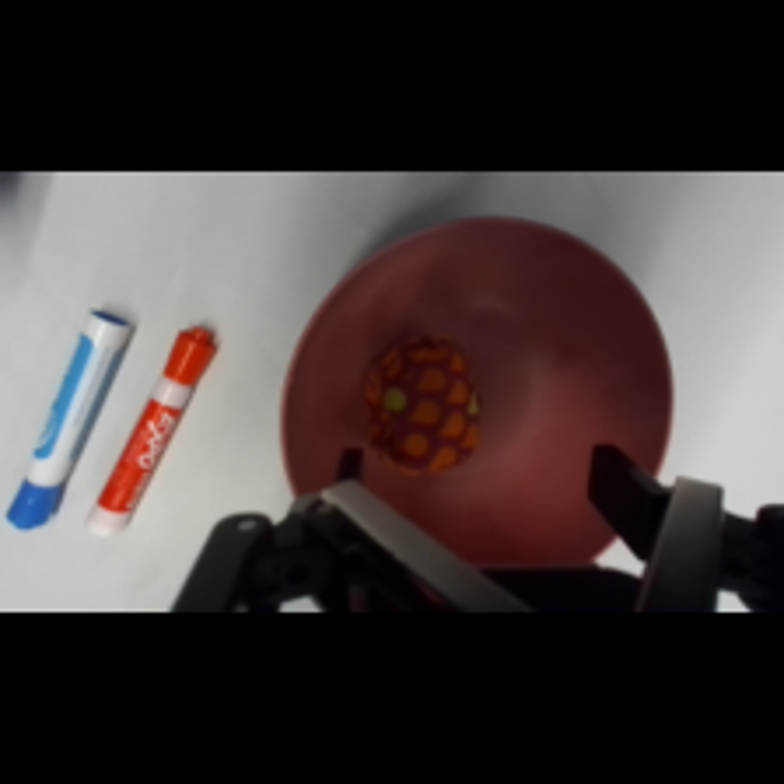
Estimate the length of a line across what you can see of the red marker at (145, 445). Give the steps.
Actual span ≈ 12.1 cm
Edge pixels: (102, 533), (204, 329)
Span in pixels = √((204 − 102)² + (533 − 329)²) = 228 px
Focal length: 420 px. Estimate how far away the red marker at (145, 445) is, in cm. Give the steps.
Distance = focal length × actual span ÷ span in pixels = 420 × 12.1 ÷ 228 = 22.3 cm
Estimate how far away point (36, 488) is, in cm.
21.7
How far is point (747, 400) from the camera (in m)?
0.27
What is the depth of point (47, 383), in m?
0.22
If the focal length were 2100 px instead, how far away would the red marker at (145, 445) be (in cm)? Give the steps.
Distance = focal length × actual span ÷ span in pixels = 2100 × 12.1 ÷ 228 = 111.4 cm
